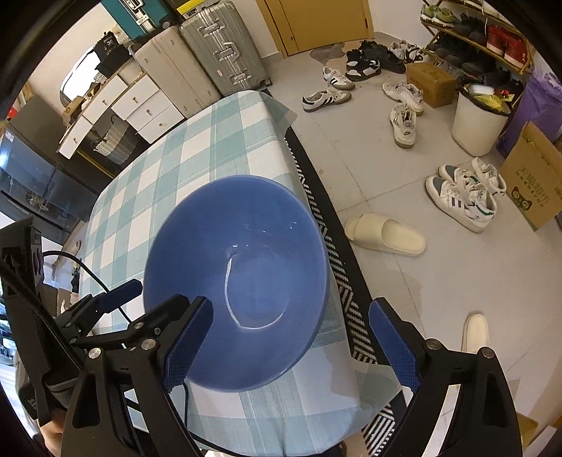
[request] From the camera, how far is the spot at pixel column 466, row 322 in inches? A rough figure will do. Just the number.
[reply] 21
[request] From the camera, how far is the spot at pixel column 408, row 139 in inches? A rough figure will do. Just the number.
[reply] 31
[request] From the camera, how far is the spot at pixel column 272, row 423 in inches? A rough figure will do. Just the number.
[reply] 8
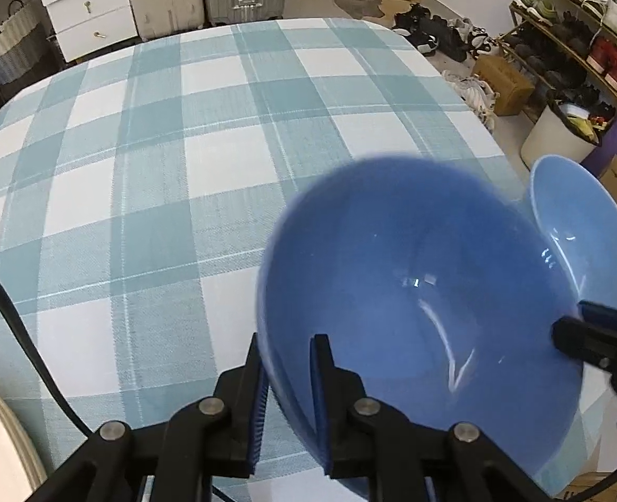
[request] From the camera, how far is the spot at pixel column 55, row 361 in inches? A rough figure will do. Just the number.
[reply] 8
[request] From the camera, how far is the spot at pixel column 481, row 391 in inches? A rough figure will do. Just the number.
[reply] 7
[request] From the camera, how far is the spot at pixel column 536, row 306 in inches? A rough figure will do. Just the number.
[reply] 7
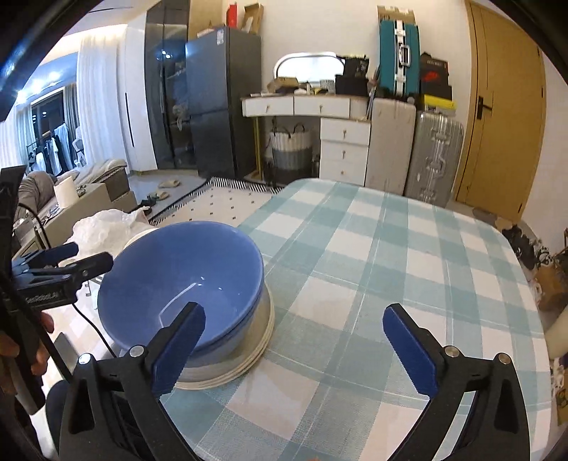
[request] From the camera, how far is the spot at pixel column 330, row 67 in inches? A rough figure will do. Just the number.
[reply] 58
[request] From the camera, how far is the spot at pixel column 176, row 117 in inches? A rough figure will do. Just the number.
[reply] 79
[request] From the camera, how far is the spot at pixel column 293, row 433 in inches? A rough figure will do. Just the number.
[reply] 7
